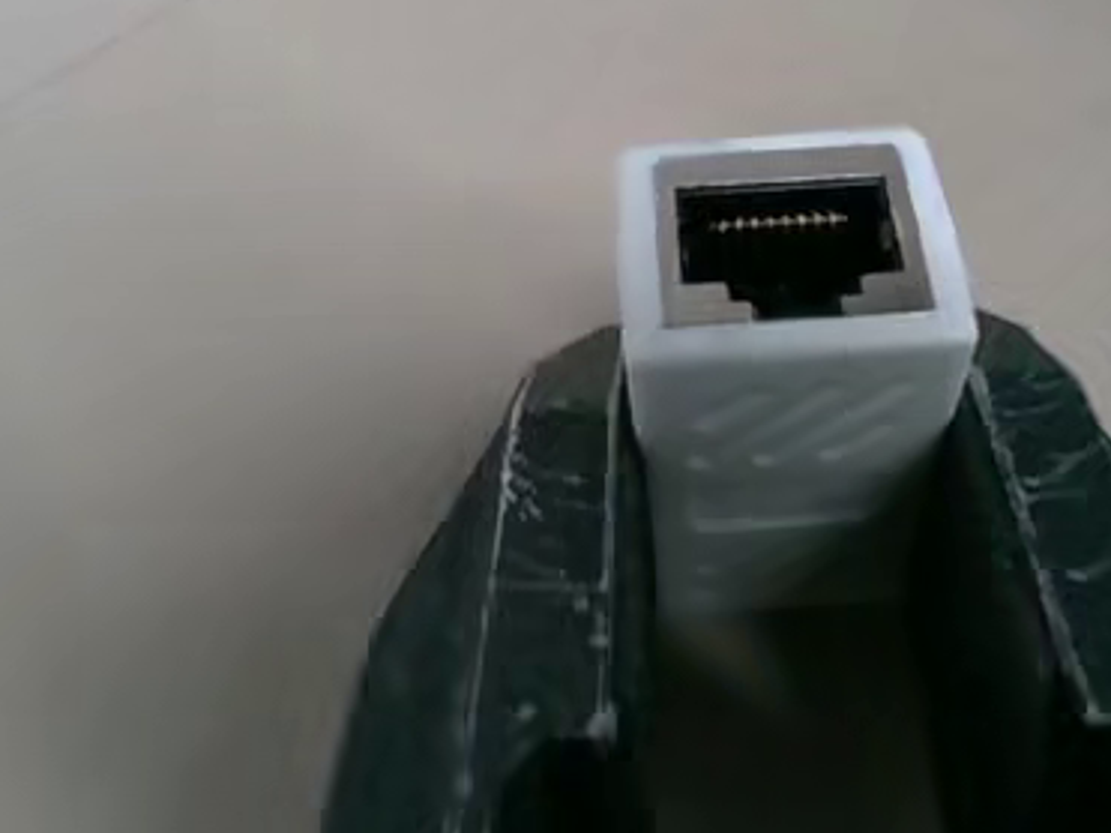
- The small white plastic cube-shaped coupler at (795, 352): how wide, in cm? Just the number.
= 2.0
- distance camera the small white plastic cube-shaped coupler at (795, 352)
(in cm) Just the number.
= 6.9
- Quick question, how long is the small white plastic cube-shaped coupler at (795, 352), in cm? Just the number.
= 3.4
